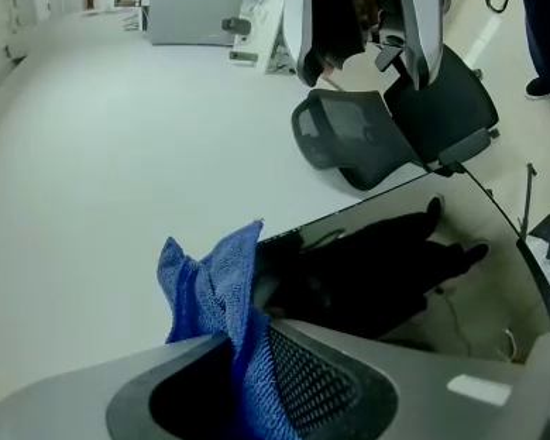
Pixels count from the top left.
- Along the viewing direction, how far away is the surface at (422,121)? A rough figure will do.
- 99 centimetres
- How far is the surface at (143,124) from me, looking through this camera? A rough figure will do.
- 76 centimetres
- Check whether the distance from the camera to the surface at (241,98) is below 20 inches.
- no
